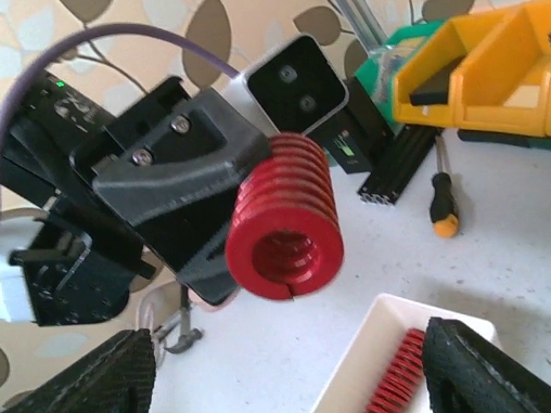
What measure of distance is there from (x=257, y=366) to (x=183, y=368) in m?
0.149

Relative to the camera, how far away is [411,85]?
617mm

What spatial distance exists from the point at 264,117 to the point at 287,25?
0.601 meters

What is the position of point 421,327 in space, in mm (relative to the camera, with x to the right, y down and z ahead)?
(130, 108, 376)

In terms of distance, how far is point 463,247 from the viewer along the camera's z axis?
1.446 feet

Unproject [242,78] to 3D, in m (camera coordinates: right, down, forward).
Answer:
(-0.017, -0.064, 0.209)

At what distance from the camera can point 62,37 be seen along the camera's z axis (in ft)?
1.995

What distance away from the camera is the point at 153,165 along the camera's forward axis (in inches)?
6.81

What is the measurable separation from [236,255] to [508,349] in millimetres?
327

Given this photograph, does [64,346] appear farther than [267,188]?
Yes

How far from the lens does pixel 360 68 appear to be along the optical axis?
28.12 inches

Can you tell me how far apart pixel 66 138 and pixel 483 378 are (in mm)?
226

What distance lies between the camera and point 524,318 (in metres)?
0.353

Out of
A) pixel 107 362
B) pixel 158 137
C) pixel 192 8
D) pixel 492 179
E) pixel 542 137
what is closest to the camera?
pixel 107 362

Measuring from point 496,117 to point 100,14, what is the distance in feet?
1.861

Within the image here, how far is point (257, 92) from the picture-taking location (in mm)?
208

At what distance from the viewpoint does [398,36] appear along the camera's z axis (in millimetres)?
740

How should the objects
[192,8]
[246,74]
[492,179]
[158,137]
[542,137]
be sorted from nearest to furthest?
[158,137] < [246,74] < [542,137] < [492,179] < [192,8]

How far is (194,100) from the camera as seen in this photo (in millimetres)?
182

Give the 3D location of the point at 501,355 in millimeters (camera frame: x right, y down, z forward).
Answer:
(39, 25, 72)

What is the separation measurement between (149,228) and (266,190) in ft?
0.283

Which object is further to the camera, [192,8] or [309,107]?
[192,8]
